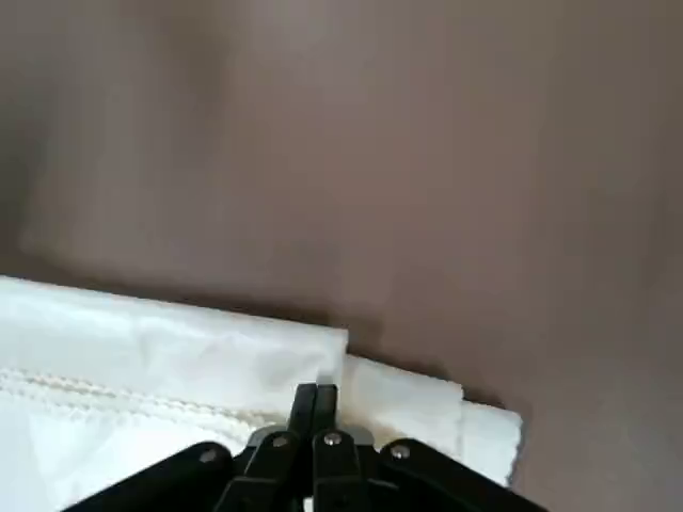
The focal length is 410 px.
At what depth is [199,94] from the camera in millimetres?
197

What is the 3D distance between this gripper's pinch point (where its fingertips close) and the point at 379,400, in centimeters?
2.4

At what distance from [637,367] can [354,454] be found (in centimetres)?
13.4

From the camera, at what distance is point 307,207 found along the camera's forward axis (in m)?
0.19

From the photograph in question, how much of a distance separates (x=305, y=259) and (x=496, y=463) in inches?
4.44

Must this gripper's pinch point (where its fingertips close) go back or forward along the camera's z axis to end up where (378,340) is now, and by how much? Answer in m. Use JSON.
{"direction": "forward", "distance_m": 0.023}

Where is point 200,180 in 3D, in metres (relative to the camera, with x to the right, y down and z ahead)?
(-0.067, -0.036, 0.194)

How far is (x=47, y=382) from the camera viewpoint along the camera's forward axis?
18.2cm

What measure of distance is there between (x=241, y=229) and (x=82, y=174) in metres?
0.09

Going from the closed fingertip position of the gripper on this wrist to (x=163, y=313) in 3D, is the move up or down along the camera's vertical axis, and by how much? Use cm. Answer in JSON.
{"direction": "up", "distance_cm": 3.2}

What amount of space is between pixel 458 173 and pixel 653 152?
0.264 ft

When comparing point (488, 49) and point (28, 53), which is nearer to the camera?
point (488, 49)

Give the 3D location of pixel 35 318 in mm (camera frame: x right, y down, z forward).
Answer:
(-132, 26, 176)

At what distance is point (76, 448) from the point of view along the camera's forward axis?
0.18 meters

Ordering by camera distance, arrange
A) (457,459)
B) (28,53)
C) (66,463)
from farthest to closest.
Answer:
(28,53)
(66,463)
(457,459)

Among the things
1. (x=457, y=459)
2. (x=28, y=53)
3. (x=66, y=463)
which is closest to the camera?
(x=457, y=459)

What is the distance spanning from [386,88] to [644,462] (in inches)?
7.44

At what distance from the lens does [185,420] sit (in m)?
0.17

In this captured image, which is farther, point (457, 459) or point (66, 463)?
point (66, 463)

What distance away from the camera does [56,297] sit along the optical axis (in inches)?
6.83

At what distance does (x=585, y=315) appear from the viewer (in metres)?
0.17

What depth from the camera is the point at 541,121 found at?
17.8 cm

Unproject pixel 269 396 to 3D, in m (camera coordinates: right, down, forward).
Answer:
(-0.030, 0.057, 0.170)

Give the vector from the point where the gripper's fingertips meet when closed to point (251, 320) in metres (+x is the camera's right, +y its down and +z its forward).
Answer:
(-0.029, -0.029, 0.014)

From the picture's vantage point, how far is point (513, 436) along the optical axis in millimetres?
158

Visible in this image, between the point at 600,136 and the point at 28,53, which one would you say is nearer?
the point at 600,136

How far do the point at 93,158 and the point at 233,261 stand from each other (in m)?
0.09
